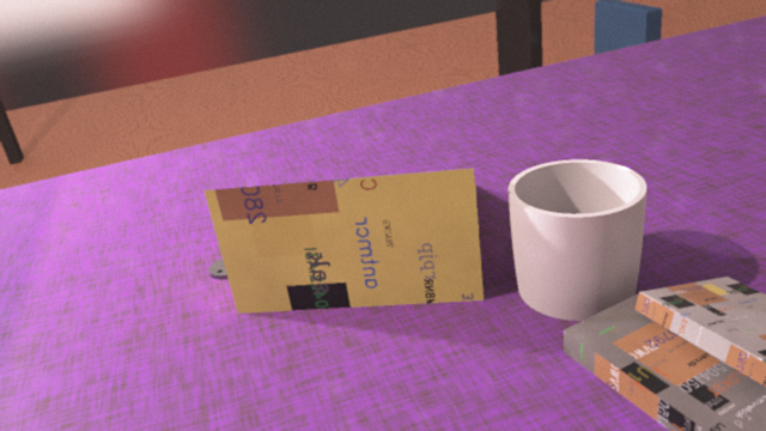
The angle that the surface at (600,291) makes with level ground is 86 degrees.
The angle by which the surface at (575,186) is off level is 89 degrees.
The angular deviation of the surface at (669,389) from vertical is 90 degrees.
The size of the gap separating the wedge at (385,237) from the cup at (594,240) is 1.8 cm.
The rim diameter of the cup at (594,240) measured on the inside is 6.7 cm.
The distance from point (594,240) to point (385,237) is 11.5 cm.
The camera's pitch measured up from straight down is 63 degrees.
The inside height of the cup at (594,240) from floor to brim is 6.3 cm.
